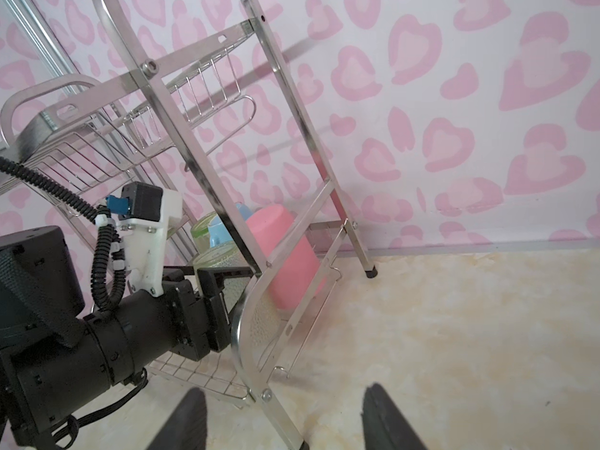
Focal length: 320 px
point (512, 333) depth: 31.3 centimetres.
point (522, 199) depth: 38.9 centimetres.
point (365, 353) depth: 36.4 centimetres.
point (1, 35) depth: 57.1 centimetres.
point (375, 164) depth: 45.2 centimetres.
point (502, 37) depth: 31.7 centimetres.
